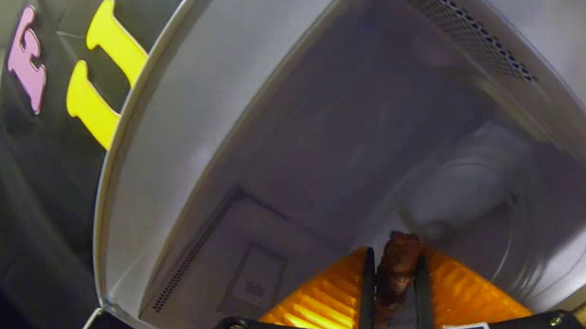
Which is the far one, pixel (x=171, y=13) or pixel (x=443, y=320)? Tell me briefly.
Pixel (x=171, y=13), I'd say.
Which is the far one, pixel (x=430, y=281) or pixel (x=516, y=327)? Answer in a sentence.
Pixel (x=430, y=281) is farther.
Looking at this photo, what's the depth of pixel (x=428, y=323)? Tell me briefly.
7.3 cm.
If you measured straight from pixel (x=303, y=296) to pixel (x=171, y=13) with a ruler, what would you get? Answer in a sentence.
My estimate is 53.9 cm.
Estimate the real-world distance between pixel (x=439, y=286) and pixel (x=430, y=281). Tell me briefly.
Straight line: 0.5 cm.
